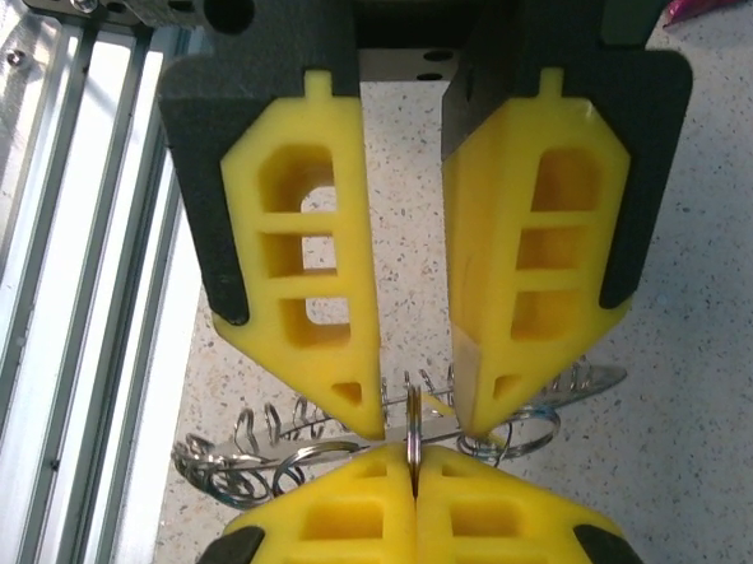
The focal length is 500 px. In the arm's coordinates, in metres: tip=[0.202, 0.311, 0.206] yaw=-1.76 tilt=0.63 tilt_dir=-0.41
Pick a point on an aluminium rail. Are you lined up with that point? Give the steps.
Aluminium rail: at (77, 229)
Spot straight below the gripper: (361, 397)
Gap right in the image ~ -0.160 m
Gap up in the image ~ 0.093 m
Image right, in the arm's axes = (cos(yaw), sin(yaw)) = (cos(-1.76), sin(-1.76)) = (-0.188, -0.982)
Image up, in the arm's axes = (-sin(yaw), cos(yaw)) = (0.982, -0.188)
Move = gap right * image right + gap up * image up = -0.160 * (-0.188, -0.982) + 0.093 * (0.982, -0.188) = (0.121, 0.140) m
New position = tip + move = (0.202, 0.311) + (0.121, 0.140) = (0.323, 0.451) m
Distance to move = sqrt(0.121**2 + 0.140**2) = 0.185 m
Lined up (within 0.02 m)? 0.185 >= 0.02, so no
